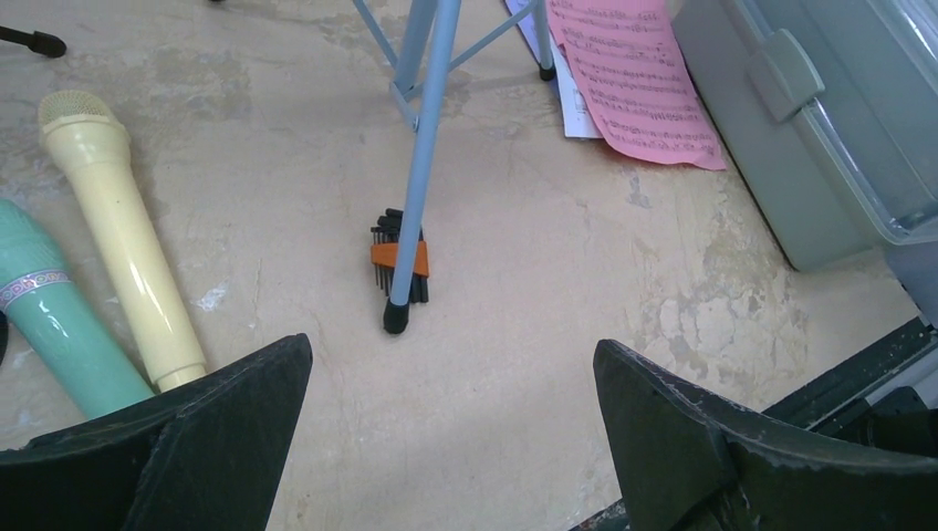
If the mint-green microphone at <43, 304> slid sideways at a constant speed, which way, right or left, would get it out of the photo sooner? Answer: left
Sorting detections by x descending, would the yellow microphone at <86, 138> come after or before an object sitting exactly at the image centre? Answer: after
